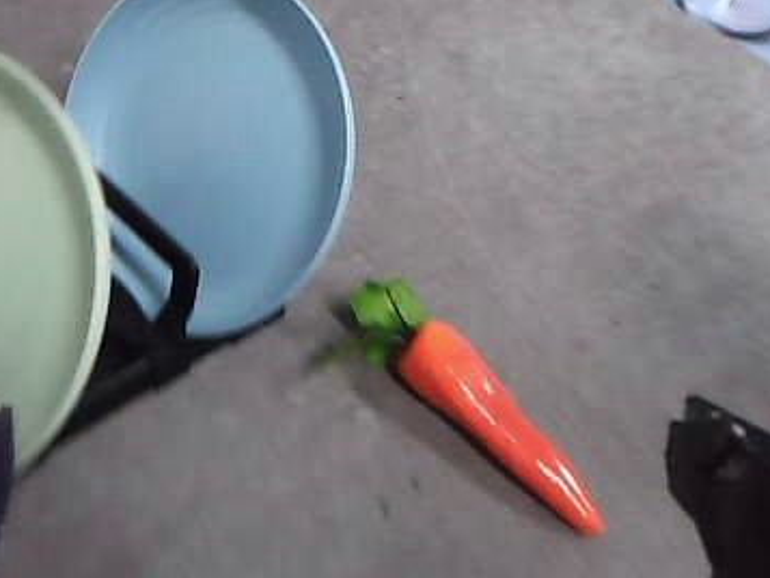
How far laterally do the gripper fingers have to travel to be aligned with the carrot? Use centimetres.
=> right by 4.8
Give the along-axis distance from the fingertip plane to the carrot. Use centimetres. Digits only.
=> 37.4
